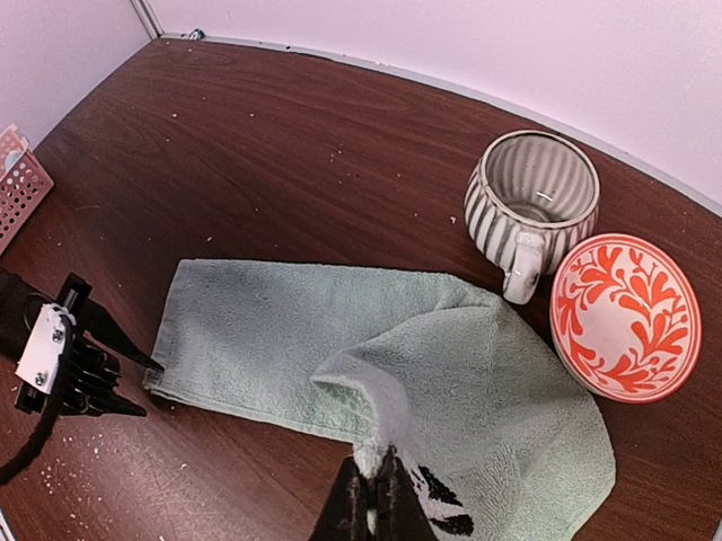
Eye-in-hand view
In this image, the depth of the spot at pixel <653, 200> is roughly 296 mm.
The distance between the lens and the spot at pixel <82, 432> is 266 mm.
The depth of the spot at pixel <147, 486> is 240 mm.
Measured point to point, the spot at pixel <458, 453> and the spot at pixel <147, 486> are 244 mm apart.
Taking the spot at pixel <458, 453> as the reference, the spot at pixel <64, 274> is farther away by 147 mm.
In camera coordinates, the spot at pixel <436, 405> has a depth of 229 mm.
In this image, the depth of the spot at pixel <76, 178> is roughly 445 mm.
